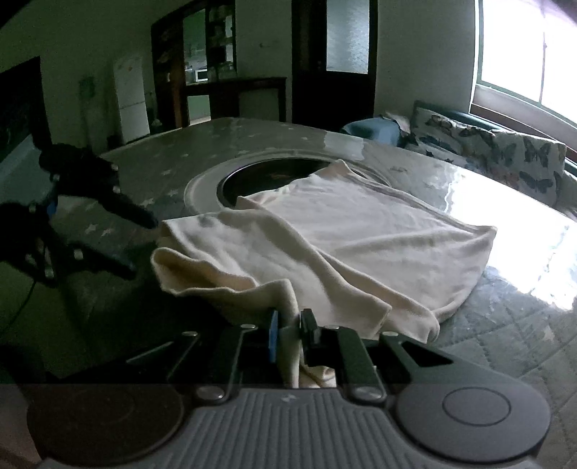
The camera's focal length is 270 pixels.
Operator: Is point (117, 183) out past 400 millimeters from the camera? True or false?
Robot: False.
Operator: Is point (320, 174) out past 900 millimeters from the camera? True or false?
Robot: False.
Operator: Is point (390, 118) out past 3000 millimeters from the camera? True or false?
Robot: False.
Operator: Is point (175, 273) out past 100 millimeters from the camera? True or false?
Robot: True.
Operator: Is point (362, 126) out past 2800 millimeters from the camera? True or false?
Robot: False.
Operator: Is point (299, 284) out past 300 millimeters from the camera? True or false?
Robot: False.
